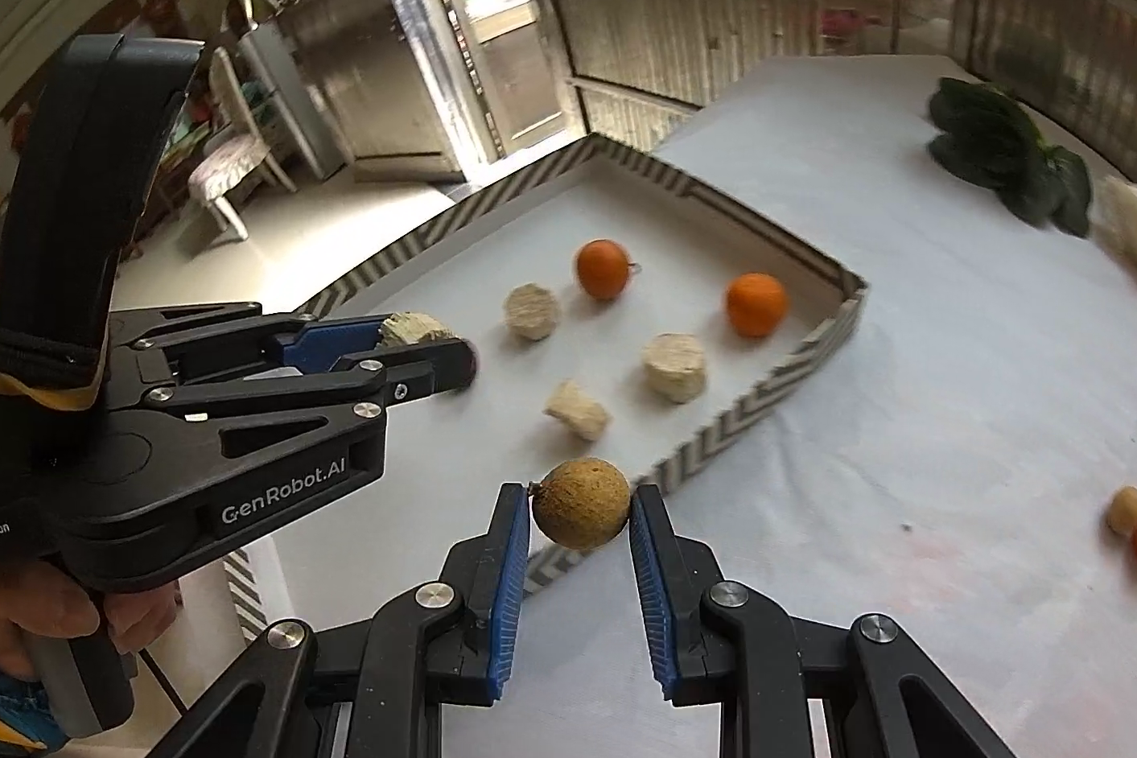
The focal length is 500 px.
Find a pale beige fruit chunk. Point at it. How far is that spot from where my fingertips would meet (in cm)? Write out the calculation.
Where the fingertips would meet: at (573, 511), depth ≈ 12.9 cm
Pale beige fruit chunk: at (567, 405), depth ≈ 21.1 cm
Ahead = object depth − fingertip depth = 21.1 − 12.9 = 8.2 cm
Right of the fingertips ≈ -0.2 cm
Down from the fingertips ≈ -2.3 cm
Distance = √(ahead² + right² + down²) = √(8.2² + (-0.2)² + (-2.3)²) = 8.5 cm
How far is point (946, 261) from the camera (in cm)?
23.7
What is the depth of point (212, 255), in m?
2.32
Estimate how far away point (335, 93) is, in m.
1.83
